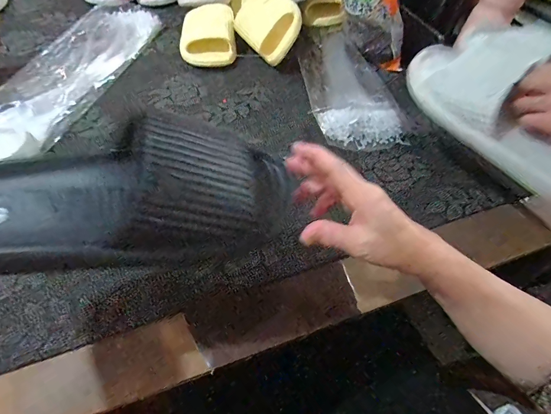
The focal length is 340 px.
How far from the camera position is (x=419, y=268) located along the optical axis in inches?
11.65

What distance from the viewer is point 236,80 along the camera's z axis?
621mm

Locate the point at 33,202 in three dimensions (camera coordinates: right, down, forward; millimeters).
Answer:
(-180, -3, 252)

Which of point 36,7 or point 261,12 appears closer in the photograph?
point 261,12

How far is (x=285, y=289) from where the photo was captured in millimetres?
380

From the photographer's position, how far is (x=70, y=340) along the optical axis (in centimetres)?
31.6

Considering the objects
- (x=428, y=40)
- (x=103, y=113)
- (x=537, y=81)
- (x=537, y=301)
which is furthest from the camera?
(x=428, y=40)

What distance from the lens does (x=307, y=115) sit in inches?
21.14

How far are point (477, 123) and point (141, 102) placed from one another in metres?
0.495

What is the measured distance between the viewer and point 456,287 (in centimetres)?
30.1

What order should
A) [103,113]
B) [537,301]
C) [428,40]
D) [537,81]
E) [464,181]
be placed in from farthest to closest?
[428,40], [103,113], [464,181], [537,81], [537,301]

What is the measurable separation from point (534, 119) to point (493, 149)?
0.056m

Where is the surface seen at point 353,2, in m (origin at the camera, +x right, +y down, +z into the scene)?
(0.143, -0.374, 0.620)

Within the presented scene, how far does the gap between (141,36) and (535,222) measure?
742mm

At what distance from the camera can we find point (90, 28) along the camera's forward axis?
0.661 meters

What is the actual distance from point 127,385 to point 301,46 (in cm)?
61.4

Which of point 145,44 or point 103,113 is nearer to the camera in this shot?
point 103,113

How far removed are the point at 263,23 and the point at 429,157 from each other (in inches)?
15.00

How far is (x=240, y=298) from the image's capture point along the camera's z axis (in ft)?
1.221

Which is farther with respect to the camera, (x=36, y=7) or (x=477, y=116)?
(x=36, y=7)

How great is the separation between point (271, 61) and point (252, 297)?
0.449 m

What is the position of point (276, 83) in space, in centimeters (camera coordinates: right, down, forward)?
(0.3, -22.5, 61.6)

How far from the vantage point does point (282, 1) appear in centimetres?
61.1
